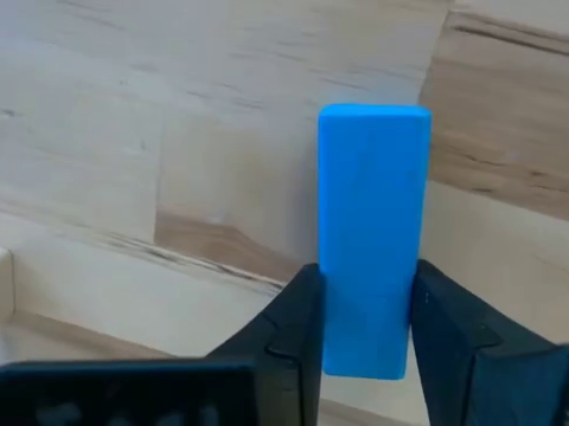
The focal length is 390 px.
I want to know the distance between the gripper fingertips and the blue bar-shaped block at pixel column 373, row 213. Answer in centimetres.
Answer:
3.1 cm
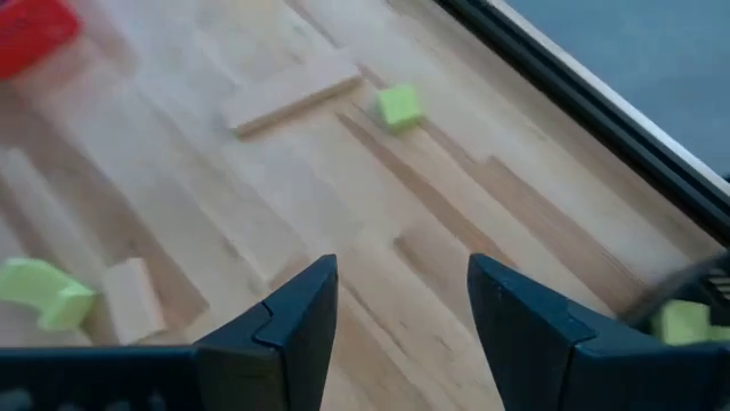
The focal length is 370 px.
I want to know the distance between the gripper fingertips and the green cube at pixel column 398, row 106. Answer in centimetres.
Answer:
21.8 cm
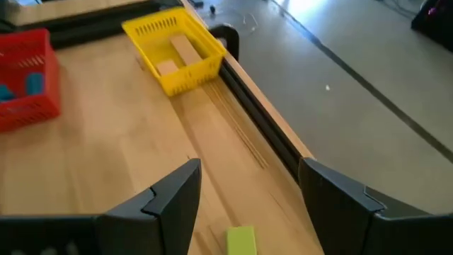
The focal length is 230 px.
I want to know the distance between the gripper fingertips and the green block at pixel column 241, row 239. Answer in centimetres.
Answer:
16.4 cm
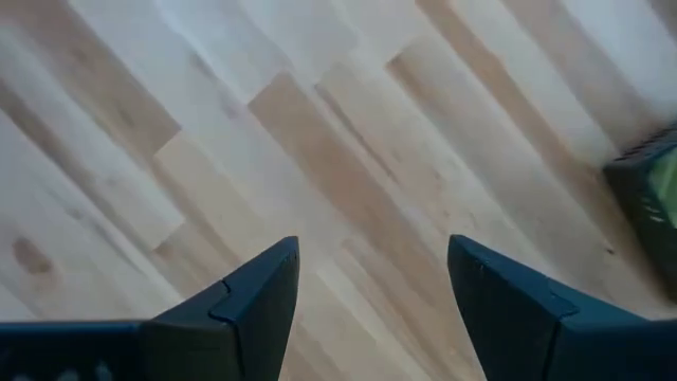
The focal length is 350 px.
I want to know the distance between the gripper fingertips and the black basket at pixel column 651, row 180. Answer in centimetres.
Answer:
22.3 cm
